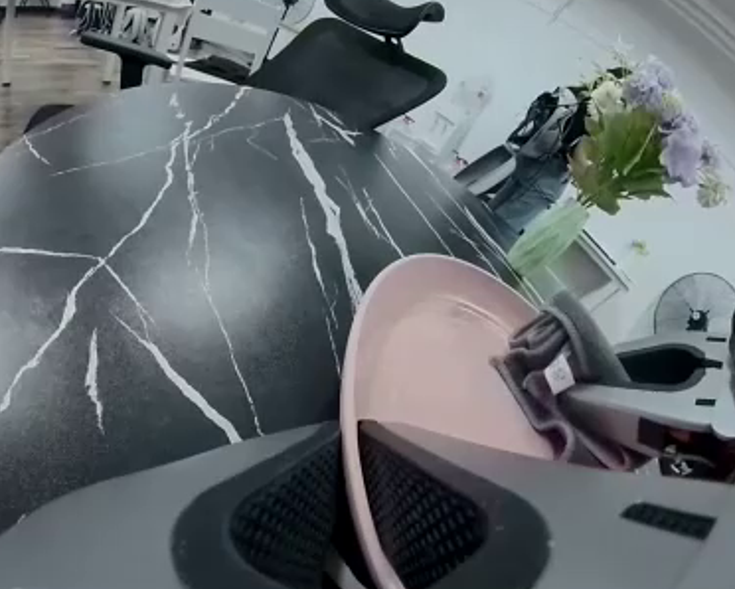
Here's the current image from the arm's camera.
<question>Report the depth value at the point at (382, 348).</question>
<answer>~15.4 cm</answer>
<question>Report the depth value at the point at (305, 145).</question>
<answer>~30.0 cm</answer>
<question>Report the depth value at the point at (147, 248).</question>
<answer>~11.9 cm</answer>
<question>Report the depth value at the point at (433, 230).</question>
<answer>~33.0 cm</answer>
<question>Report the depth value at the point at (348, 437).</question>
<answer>~10.2 cm</answer>
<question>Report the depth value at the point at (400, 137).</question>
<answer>~275.3 cm</answer>
